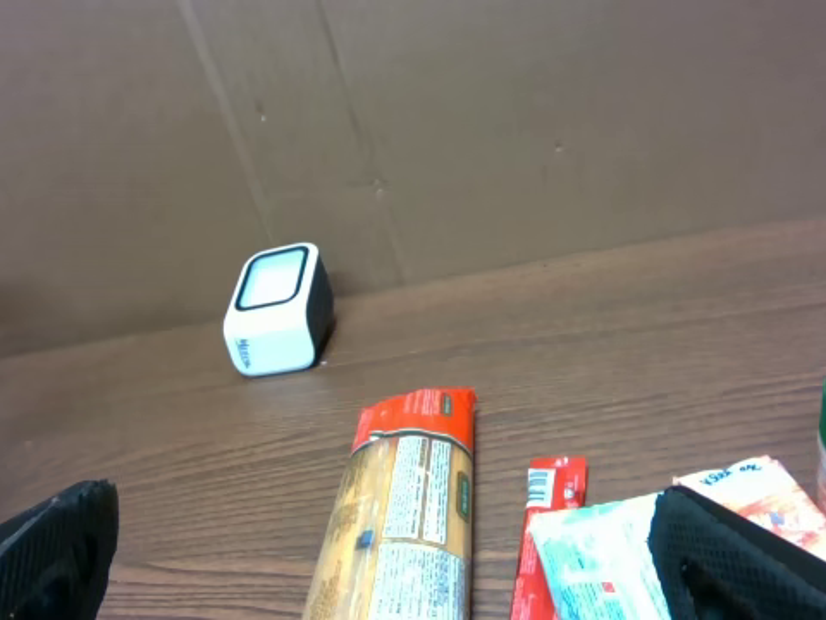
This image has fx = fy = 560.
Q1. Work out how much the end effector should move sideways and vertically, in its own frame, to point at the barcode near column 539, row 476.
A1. Right: 9 centimeters, down: 15 centimeters.

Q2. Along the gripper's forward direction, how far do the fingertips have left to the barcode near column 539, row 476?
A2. 18 centimeters.

